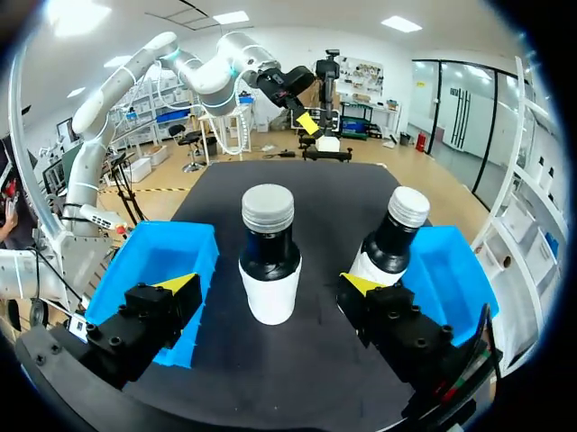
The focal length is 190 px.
the surface at column 293, row 335 vs the surface at column 201, row 189 farther - the surface at column 201, row 189
the surface at column 266, row 147 ↔ the surface at column 285, row 236 distance - 118.0 inches
proximity winner the surface at column 266, row 147 vs the surface at column 273, row 108 - the surface at column 266, row 147
depth reading for the surface at column 313, row 204 - 18.4 inches
depth of the surface at column 285, row 236 - 5.7 inches
the surface at column 435, row 145 range from camera - 112.2 inches
range the surface at column 293, row 335 to the surface at column 273, row 108 - 162.8 inches
Euclidean the surface at column 201, row 189–the surface at column 435, row 145 - 176.1 inches
